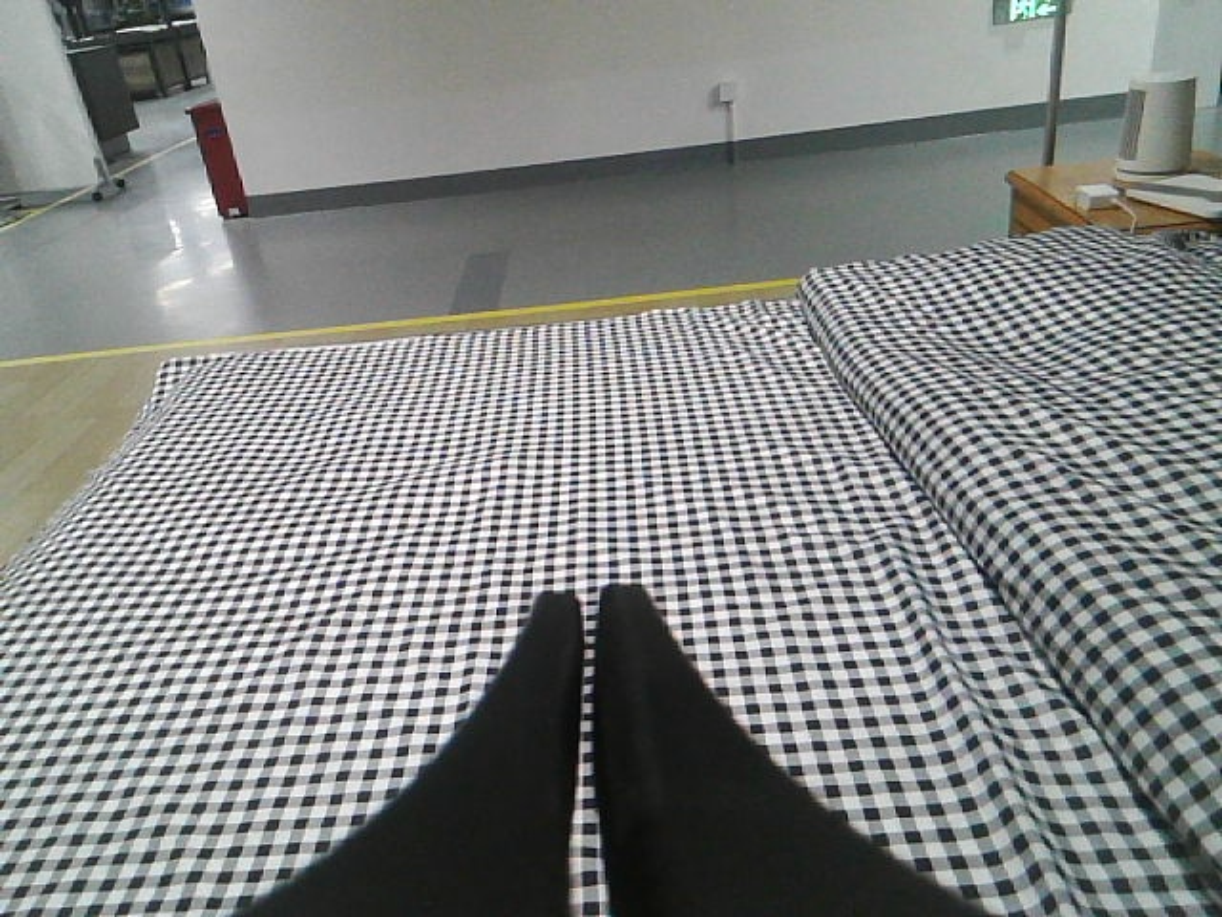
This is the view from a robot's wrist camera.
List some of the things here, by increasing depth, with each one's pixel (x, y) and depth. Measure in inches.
white cylindrical container: [1158, 121], 67.7 in
wooden cabinet: [1041, 197], 71.6 in

